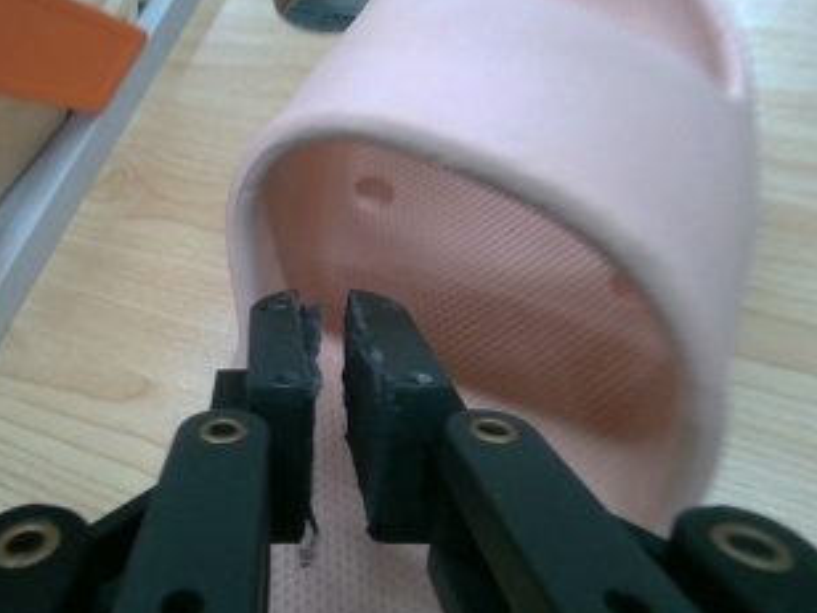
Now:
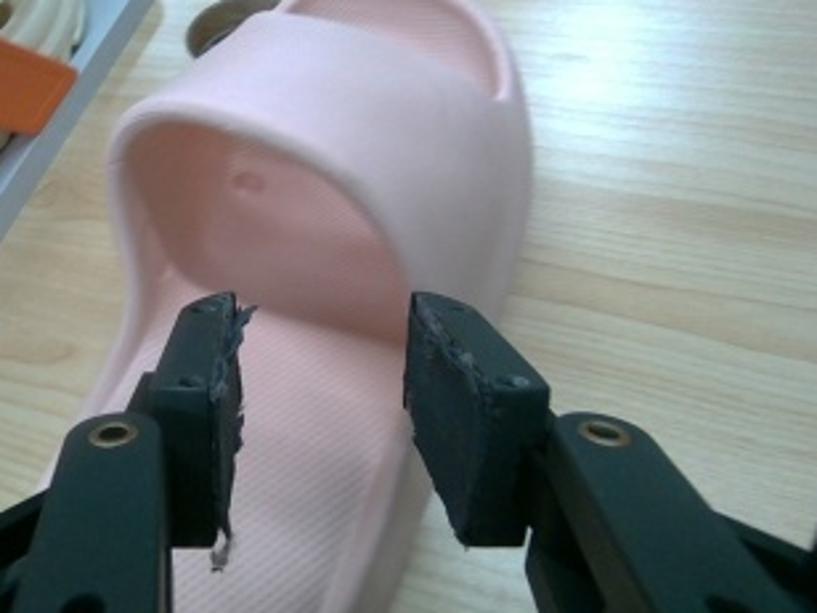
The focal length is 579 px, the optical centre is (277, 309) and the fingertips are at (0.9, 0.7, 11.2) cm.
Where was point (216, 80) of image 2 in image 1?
[393, 83]
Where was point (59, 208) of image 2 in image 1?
[127, 203]
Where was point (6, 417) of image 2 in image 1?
[72, 466]
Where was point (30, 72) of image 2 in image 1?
[93, 36]
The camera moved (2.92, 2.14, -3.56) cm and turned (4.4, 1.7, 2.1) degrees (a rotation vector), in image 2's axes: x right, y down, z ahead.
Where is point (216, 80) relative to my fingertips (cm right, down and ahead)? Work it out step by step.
Same point in image 1: (393, 83)
Lens distortion: small
Corrected for the turn = (393, 83) rotated by (-4.4, -1.7, -2.1) degrees = (365, 130)
Shift in x = 365 - 216 = 149 px
Pixels from centre = 365 - 277 = 88 px
Depth = (focal length * move right - pixels from centre * move ahead) / shift = (579 * 2.92 - 88 * (-3.56)) / 149 = (1690.68 - (-313.28)) / 149 = 2003.96 / 149 = 13.4 cm
Right of the camera = (x - centre x) * depth / focal length = (216 - 277) * 13.4 / 579 = -1.4 cm
Down from the camera = (y - centre y) * depth / focal length = (80 - 309) * 13.4 / 579 = -5.3 cm
From the fingertips = (right, down, depth) - fingertips = (-1.4, -5.3, 13.4) - (0.9, 0.7, 11.2) = (-2.3, -6.0, 2.2) cm
Is that point where the fingertips would close? no
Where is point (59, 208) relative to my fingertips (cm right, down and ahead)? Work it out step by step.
Same point in image 1: (127, 203)
Lens distortion: small
Corrected for the turn = (127, 203) rotated by (-4.4, -1.7, -2.1) degrees = (107, 254)
Shift in x = 107 - 59 = 48 px
Pixels from centre = 107 - 277 = -170 px
Depth = (focal length * move right - pixels from centre * move ahead) / shift = (579 * 2.92 - (-170) * (-3.56)) / 48 = (1690.68 - 605.2) / 48 = 1085.48 / 48 = 22.6 cm
Right of the camera = (x - centre x) * depth / focal length = (59 - 277) * 22.6 / 579 = -8.5 cm
Down from the camera = (y - centre y) * depth / focal length = (208 - 309) * 22.6 / 579 = -3.9 cm
From the fingertips = (right, down, depth) - fingertips = (-8.5, -3.9, 22.6) - (0.9, 0.7, 11.2) = (-9.4, -4.6, 11.4) cm
Is that point where the fingertips would close? no
